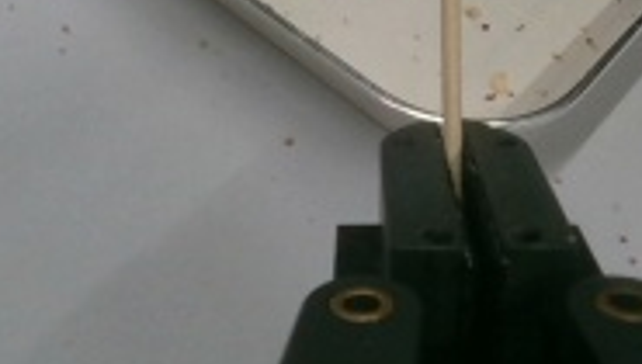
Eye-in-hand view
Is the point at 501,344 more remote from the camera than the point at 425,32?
No.
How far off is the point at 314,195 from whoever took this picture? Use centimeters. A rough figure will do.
15 centimetres.
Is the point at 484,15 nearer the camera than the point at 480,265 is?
No.
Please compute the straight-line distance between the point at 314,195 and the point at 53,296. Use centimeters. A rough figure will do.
5 centimetres.
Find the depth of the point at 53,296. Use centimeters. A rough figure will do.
14 centimetres.
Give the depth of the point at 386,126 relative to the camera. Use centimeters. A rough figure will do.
16 centimetres.
